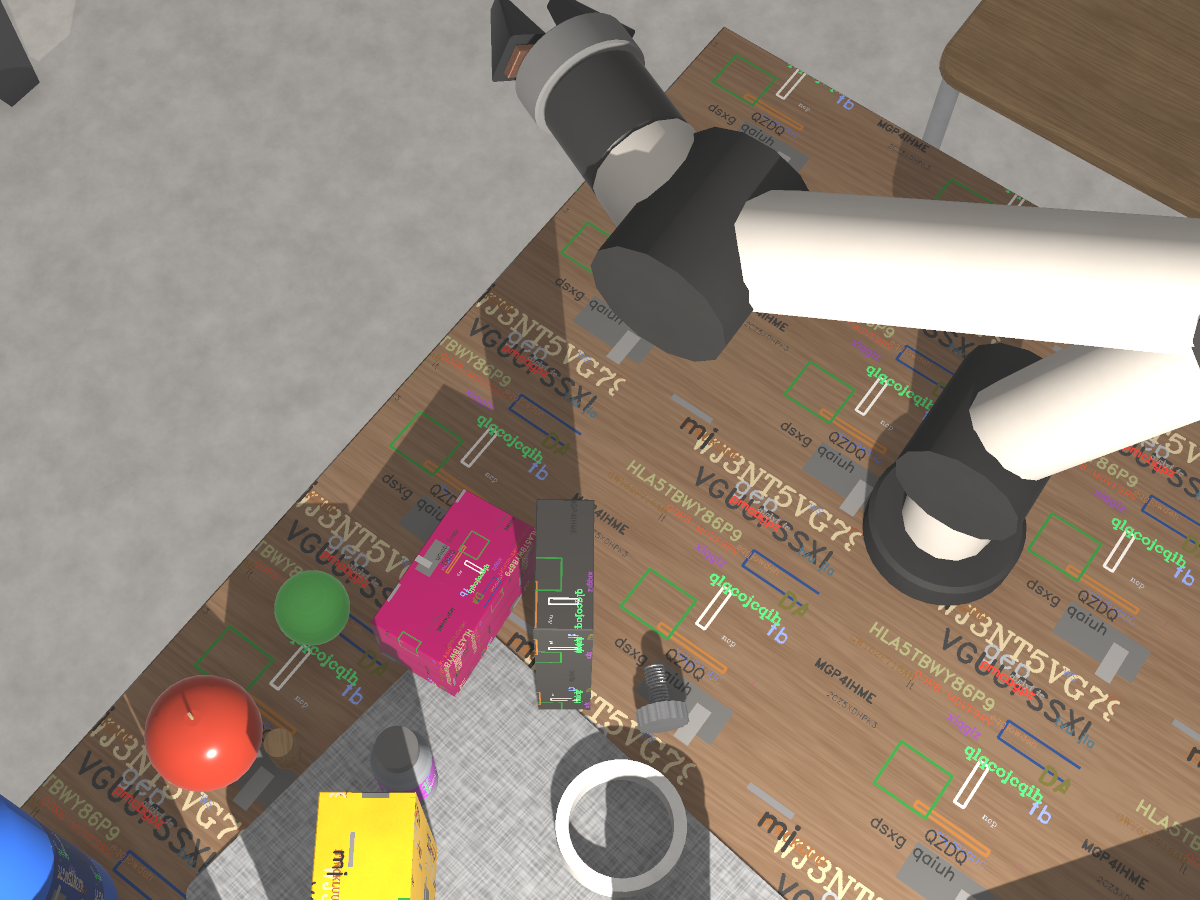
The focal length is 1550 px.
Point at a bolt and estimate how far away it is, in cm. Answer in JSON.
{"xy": [660, 705], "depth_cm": 114.3}
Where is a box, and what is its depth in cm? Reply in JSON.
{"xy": [457, 592], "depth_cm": 113.9}
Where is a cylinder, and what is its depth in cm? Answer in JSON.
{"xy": [282, 749], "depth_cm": 112.4}
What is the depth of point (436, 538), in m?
1.16
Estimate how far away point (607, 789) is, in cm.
115.0
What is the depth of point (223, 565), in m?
2.22
